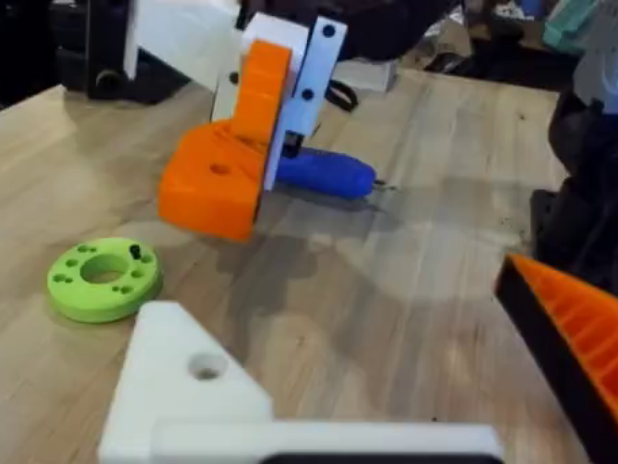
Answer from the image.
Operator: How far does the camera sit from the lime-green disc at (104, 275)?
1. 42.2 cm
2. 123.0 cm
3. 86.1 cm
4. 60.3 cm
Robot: 1.
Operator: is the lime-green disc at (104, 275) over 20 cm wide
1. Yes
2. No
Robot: 2.
